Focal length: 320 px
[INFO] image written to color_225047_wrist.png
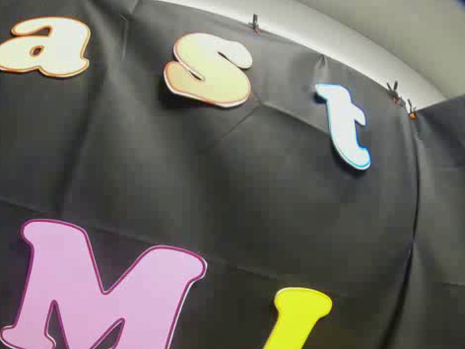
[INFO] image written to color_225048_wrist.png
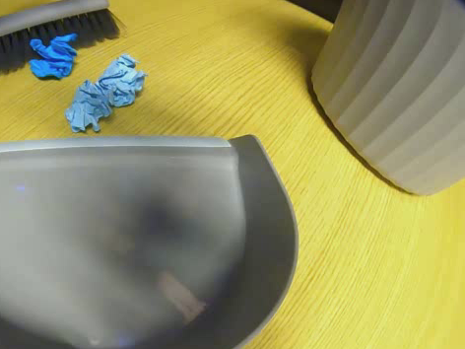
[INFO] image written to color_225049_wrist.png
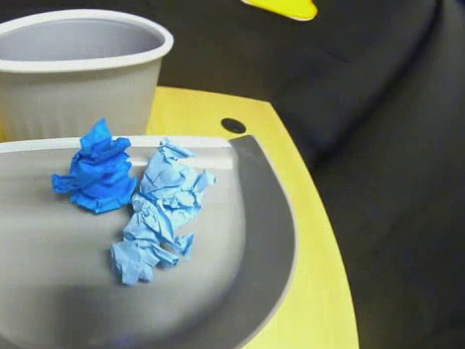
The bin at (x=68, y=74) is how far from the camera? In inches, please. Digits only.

9.1

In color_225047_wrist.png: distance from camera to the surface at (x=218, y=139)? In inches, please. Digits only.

24.9

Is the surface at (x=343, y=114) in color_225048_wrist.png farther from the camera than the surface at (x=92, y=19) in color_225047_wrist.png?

No.

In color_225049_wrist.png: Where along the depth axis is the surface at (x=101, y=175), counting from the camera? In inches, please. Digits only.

6.3

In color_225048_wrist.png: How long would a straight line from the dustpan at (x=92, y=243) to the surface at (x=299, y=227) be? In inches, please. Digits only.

5.5

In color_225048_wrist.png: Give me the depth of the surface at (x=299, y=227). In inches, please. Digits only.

8.5

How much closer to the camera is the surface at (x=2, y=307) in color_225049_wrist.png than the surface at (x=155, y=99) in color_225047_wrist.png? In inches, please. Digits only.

19.7

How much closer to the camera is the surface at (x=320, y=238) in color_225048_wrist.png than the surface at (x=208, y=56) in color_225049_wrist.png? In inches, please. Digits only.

14.8

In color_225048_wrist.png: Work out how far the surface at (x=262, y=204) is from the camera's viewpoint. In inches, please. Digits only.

7.0

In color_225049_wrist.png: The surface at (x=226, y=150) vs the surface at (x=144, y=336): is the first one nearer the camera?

No.

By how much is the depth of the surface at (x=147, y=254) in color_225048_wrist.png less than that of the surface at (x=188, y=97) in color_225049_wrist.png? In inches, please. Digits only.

18.9

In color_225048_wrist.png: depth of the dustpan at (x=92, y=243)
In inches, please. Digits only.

5.8

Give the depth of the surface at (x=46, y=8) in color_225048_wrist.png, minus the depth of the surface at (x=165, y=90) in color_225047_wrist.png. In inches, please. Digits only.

-16.5

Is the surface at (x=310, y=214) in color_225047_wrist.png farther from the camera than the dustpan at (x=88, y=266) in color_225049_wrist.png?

Yes.

